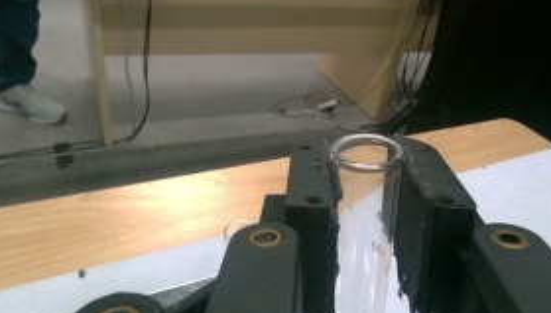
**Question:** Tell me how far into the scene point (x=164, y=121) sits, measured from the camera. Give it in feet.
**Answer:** 5.8 ft

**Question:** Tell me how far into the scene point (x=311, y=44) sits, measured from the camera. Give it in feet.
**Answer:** 5.5 ft

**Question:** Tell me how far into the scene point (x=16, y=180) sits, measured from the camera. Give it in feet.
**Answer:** 4.6 ft

